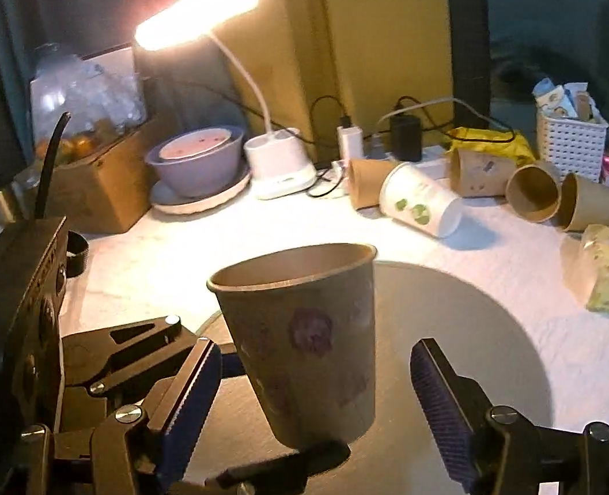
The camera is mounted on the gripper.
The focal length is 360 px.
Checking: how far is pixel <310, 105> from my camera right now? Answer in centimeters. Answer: I'd estimate 52.5 cm.
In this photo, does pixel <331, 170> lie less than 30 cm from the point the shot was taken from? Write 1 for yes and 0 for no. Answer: 0
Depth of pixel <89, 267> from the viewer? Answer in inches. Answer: 17.9 in or so.
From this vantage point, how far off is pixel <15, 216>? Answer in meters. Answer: About 0.476 m.
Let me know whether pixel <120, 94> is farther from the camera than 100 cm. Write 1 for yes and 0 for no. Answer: 0
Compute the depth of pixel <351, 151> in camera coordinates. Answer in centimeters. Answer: 49.6 cm from the camera.
